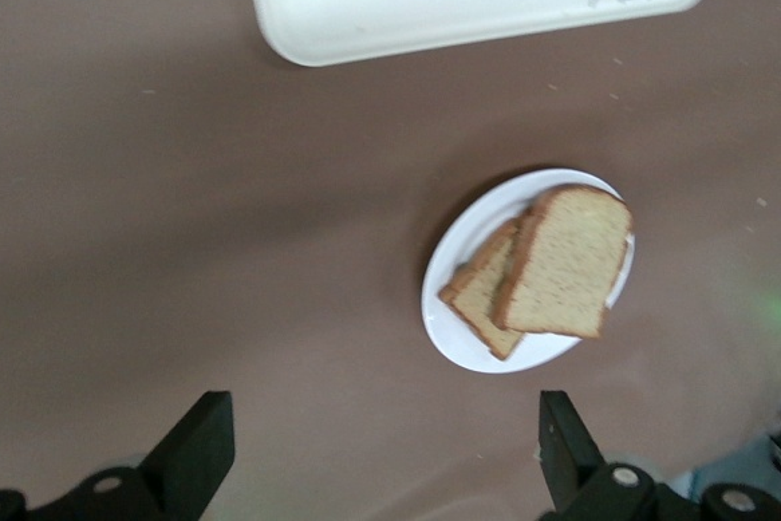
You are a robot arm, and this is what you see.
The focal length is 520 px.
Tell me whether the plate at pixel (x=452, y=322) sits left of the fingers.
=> No.
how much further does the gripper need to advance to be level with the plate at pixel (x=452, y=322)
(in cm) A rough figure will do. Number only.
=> 33
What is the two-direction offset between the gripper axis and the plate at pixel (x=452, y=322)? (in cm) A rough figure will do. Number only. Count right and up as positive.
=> [4, -8]
